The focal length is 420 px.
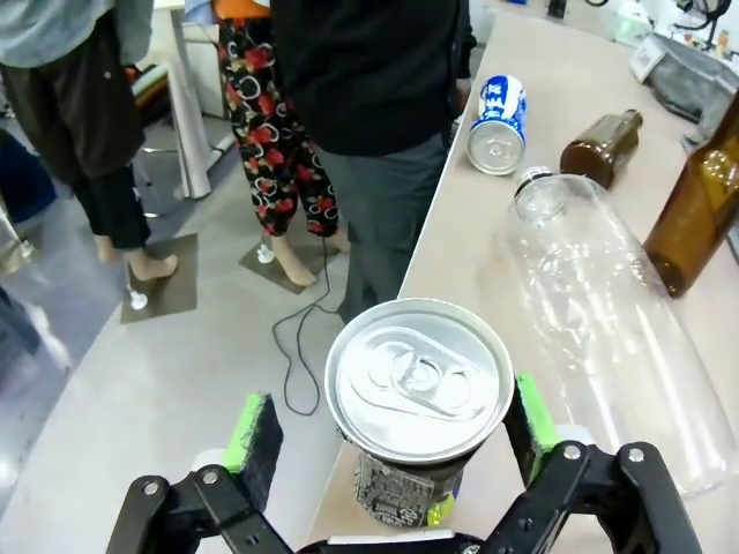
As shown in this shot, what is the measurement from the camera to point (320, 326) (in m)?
1.323

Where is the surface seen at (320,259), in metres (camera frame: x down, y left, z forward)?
(-0.089, 0.178, 1.496)

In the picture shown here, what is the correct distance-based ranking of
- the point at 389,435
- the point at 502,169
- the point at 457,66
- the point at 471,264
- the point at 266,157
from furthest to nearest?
1. the point at 266,157
2. the point at 457,66
3. the point at 502,169
4. the point at 471,264
5. the point at 389,435

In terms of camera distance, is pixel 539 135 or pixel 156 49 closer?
pixel 539 135

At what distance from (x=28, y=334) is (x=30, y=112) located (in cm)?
87.4

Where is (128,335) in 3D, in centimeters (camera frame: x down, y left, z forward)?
(17.8, 83.5, 127.9)

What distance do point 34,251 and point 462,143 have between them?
2054mm

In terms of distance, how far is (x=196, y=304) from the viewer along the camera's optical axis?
4.490 ft

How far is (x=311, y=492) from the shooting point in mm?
983

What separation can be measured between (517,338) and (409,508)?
12.9 centimetres

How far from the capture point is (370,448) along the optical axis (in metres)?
0.101

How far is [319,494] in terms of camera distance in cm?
97.9

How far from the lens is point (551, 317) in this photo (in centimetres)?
25.4

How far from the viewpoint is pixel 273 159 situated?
1.028 meters

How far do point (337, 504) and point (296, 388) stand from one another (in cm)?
103.6

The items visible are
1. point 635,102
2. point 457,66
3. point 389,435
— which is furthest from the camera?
point 457,66

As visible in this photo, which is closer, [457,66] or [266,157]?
[457,66]

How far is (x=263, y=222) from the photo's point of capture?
1234 mm

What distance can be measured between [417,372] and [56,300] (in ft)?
5.912

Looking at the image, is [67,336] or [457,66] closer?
[457,66]

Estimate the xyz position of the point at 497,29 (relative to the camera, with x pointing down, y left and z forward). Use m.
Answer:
(-0.498, -0.249, 0.688)

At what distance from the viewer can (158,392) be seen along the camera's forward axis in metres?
1.145

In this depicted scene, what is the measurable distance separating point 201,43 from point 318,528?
215.0 centimetres
